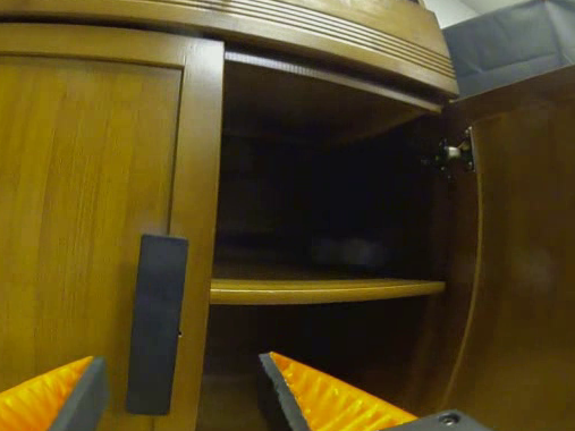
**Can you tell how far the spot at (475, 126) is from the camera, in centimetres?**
37 cm

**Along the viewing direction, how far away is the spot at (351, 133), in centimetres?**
55 cm

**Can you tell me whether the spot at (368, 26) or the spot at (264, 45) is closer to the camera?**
the spot at (264, 45)

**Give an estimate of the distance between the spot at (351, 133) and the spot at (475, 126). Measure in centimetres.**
22 cm

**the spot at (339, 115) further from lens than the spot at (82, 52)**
yes

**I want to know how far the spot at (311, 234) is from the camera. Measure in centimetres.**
66 cm

